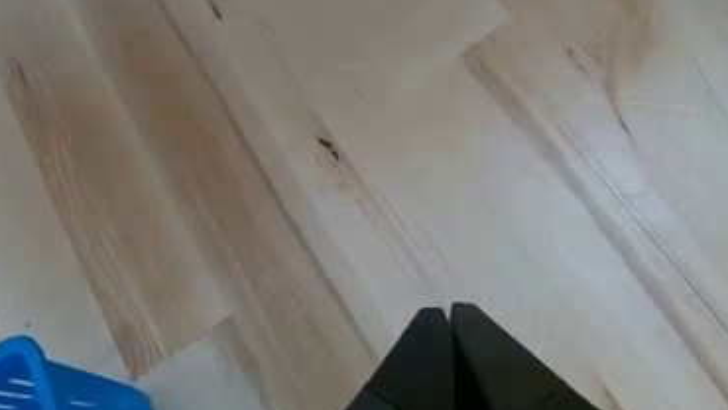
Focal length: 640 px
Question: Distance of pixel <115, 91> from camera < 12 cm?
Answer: no

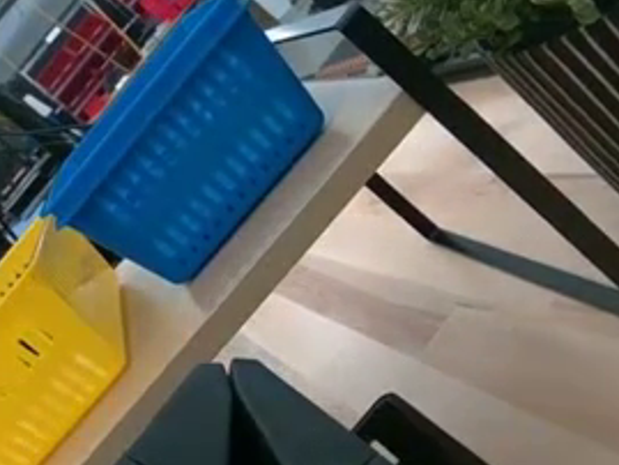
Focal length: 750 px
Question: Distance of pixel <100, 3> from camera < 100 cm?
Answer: no

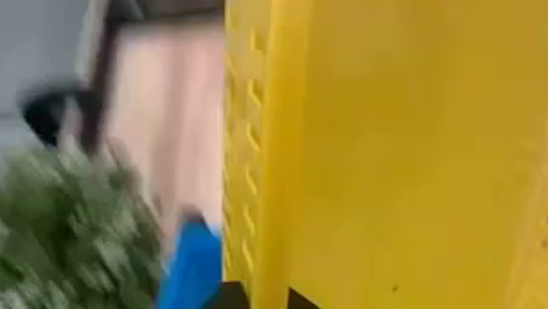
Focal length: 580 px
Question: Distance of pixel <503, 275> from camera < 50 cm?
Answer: yes

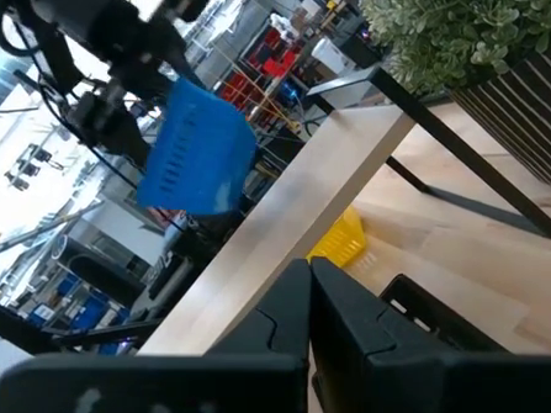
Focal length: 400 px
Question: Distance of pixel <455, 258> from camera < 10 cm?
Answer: no

